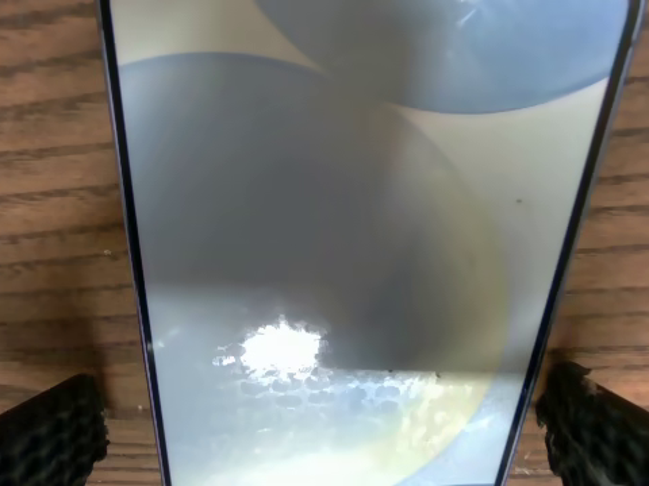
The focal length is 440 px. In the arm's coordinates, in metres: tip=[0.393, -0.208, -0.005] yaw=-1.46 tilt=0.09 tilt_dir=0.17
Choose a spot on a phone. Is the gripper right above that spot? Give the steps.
Phone: at (358, 137)
Spot straight below the gripper: (306, 399)
Error right in the image ≈ 0.008 m
Error up in the image ≈ 0.056 m
Image right, in the arm's axes = (cos(yaw), sin(yaw)) = (cos(-1.46), sin(-1.46)) = (0.111, -0.994)
Image up, in the arm's axes = (-sin(yaw), cos(yaw)) = (0.994, 0.111)
Move = error right × image right + error up × image up = 0.008 × (0.111, -0.994) + 0.056 × (0.994, 0.111) = (0.057, -0.002) m
Target = tip + move = (0.393, -0.208) + (0.057, -0.002) = (0.450, -0.210) m
Length of the move = √(0.057² + (-0.002)²) = 0.057 m
Lined up (within 0.02 m)? 0.057 ≥ 0.02, so no
